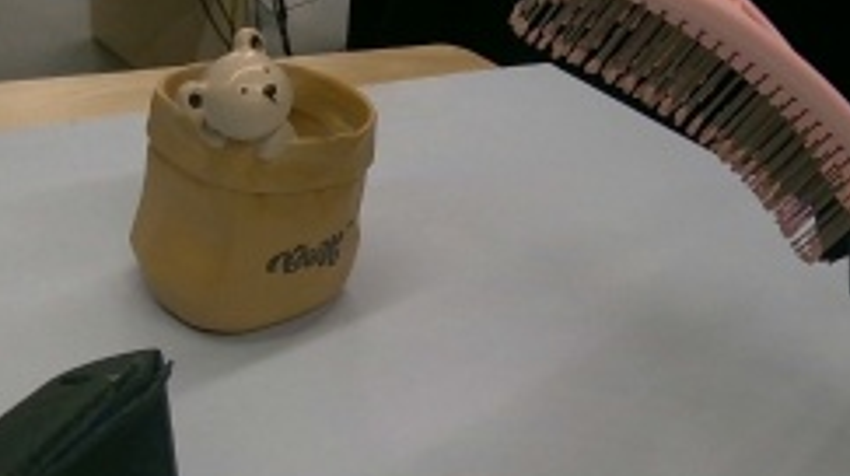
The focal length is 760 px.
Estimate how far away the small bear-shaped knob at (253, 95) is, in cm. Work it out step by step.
Actual size ≈ 3.2 cm
Endpoints: (208, 141), (282, 67)
Size in the image = √((282 − 208)² + (141 − 67)²) = 105 px
Depth = focal length × actual size ÷ size in the image = 760 × 3.2 ÷ 105 = 23.2 cm
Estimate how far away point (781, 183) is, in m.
0.21
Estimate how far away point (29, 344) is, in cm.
25.3
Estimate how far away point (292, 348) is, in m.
0.28
